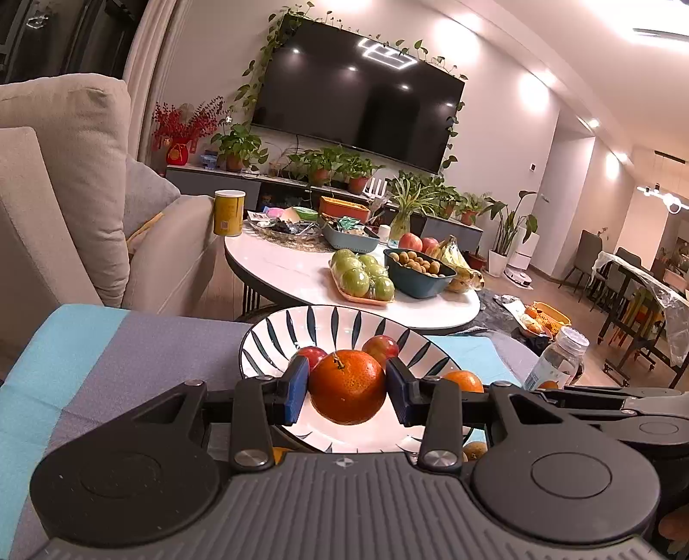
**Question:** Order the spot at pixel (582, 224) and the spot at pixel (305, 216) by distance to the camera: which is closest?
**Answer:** The spot at pixel (305, 216).

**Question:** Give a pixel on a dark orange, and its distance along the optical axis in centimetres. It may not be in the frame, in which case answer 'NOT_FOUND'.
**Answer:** (346, 387), 13.0 cm

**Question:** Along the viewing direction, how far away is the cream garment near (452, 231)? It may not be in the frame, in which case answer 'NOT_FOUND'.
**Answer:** NOT_FOUND

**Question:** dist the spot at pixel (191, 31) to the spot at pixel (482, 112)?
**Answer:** About 264.9 cm.

